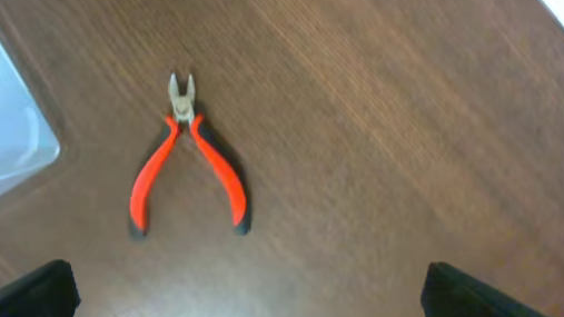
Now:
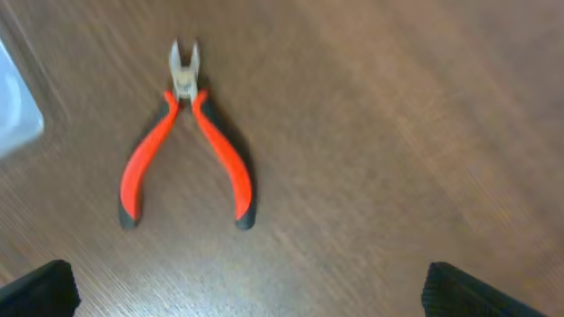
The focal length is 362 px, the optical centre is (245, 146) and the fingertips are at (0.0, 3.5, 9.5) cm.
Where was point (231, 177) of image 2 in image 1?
[227, 189]
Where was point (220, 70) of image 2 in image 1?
[213, 95]
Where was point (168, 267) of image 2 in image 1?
[175, 273]
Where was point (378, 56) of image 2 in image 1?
[350, 76]
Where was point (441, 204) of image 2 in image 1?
[414, 203]
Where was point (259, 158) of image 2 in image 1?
[252, 172]
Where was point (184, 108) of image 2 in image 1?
[183, 130]
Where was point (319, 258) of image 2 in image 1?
[310, 259]
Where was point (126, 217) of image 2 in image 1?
[135, 229]
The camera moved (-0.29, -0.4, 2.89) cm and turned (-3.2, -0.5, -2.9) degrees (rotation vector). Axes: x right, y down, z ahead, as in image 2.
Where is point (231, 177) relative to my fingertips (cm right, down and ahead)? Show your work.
Same point in image 1: (227, 189)
Lens distortion: small
Without the rotation = (227, 189) rotated by (3.2, 0.5, 2.9) degrees = (229, 168)
Disparity in y = 168 - 177 = -9 px, too small to triangulate
Depth: about 20.4 cm
Right of the camera = (x - centre x) * depth / focal length = (231 - 245) * 20.4 / 362 = -0.8 cm
Down from the camera = (y - centre y) * depth / focal length = (177 - 146) * 20.4 / 362 = 1.7 cm
From the fingertips = (right, down, depth) - fingertips = (-0.8, 1.7, 20.4) - (0.0, 3.5, 9.5) = (-0.8, -1.8, 10.9) cm
Is that point where the fingertips would close? no
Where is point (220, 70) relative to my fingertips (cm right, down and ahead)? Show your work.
Same point in image 1: (213, 95)
Lens distortion: small
Without the rotation = (213, 95) rotated by (3.2, 0.5, 2.9) degrees = (219, 73)
Disparity in y = 73 - 70 = 3 px, too small to triangulate
Depth: about 20.9 cm
Right of the camera = (x - centre x) * depth / focal length = (220 - 245) * 20.9 / 362 = -1.4 cm
Down from the camera = (y - centre y) * depth / focal length = (70 - 146) * 20.9 / 362 = -4.4 cm
From the fingertips = (right, down, depth) - fingertips = (-1.4, -4.4, 20.9) - (0.0, 3.5, 9.5) = (-1.4, -7.9, 11.4) cm
Is that point where the fingertips would close? no
